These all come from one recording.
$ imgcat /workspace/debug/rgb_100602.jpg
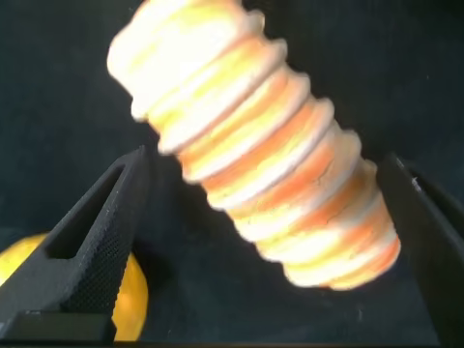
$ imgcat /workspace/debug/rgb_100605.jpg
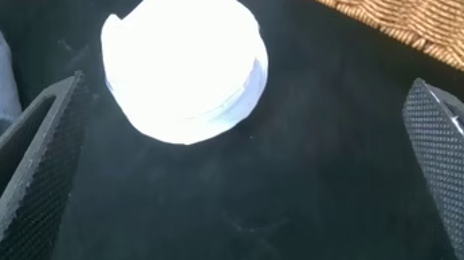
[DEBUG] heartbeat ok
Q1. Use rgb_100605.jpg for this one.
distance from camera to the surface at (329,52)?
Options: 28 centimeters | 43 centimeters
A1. 28 centimeters

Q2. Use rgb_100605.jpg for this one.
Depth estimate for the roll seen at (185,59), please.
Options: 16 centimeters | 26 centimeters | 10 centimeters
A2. 26 centimeters

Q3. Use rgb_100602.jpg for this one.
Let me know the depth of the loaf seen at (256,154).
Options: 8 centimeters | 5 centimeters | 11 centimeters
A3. 11 centimeters

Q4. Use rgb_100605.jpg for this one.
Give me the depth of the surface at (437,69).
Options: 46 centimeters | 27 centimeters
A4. 27 centimeters

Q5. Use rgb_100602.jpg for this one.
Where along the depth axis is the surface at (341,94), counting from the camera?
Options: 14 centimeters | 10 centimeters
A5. 14 centimeters

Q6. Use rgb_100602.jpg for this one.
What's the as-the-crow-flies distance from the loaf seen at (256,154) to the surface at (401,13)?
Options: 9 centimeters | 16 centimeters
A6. 9 centimeters

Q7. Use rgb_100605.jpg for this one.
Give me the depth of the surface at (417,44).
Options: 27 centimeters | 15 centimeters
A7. 27 centimeters

